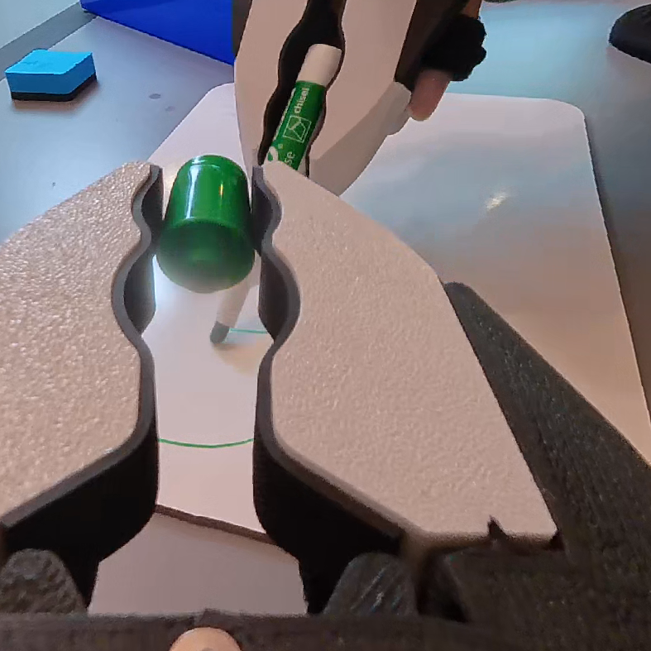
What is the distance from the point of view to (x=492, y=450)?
0.259ft

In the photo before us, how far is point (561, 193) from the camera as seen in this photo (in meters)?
0.340

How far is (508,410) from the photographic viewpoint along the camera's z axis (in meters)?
0.083

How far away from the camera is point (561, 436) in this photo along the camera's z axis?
8.2cm

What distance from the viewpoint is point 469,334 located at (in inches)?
3.64

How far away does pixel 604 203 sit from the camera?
0.334m

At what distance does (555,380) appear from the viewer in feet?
0.290

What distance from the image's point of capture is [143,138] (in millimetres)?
384

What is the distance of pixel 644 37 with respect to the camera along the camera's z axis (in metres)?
0.469
